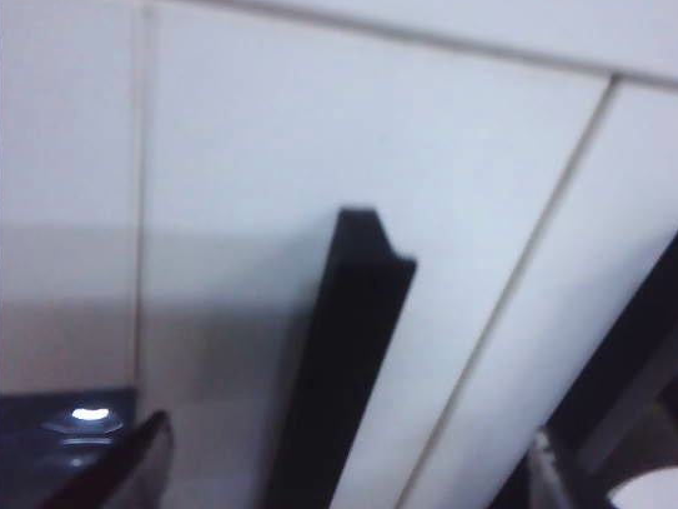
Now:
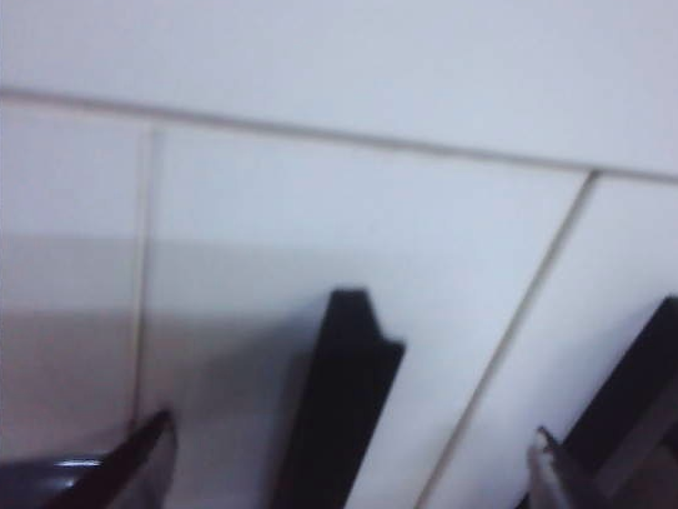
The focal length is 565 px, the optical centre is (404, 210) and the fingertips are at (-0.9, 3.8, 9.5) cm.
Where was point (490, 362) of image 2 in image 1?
[498, 301]
